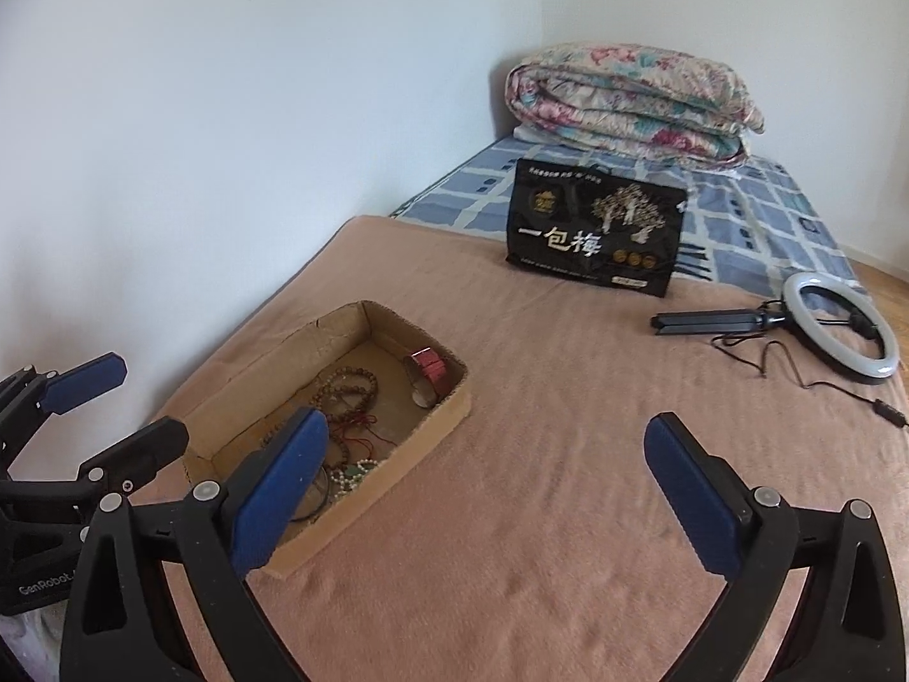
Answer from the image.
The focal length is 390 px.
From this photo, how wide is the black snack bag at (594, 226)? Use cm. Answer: 15.0
